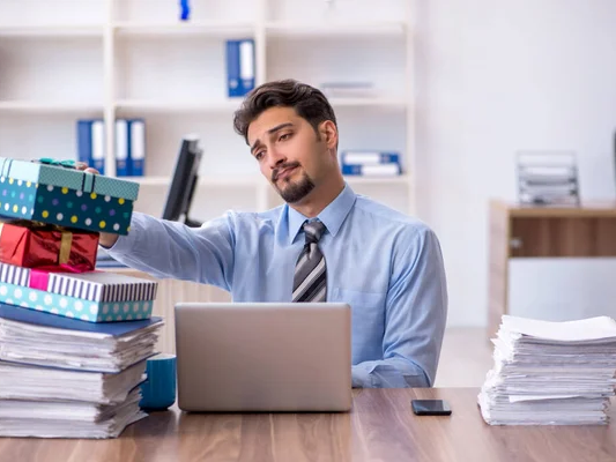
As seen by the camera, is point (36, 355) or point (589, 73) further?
point (589, 73)

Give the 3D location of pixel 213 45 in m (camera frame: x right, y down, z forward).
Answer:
(-0.55, -1.07, 5.88)

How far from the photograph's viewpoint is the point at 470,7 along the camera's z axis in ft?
19.5

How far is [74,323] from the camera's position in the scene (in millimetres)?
1627

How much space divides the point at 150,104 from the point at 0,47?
39.2 inches

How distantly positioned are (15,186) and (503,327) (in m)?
0.87

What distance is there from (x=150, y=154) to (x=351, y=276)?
377 centimetres

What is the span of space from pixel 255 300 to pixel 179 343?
67 cm

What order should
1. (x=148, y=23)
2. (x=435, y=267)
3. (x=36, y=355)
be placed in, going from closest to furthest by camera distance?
(x=36, y=355) → (x=435, y=267) → (x=148, y=23)

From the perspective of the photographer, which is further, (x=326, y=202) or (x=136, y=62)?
(x=136, y=62)

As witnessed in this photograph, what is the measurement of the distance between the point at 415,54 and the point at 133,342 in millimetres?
4529

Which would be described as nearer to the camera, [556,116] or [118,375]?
[118,375]

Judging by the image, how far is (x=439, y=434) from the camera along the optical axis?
168 cm

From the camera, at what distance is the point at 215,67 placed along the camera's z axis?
19.4ft

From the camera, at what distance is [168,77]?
5894mm

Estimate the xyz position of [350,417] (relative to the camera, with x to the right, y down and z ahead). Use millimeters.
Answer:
(74, 325, 1777)

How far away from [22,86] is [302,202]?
391 centimetres

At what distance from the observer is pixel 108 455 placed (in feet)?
5.19

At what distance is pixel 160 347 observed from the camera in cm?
355

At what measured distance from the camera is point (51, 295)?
1.65 meters

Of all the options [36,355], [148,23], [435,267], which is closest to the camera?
[36,355]

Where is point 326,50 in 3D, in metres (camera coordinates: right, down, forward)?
(0.11, -1.05, 5.92)

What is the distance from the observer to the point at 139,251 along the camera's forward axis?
7.36 feet
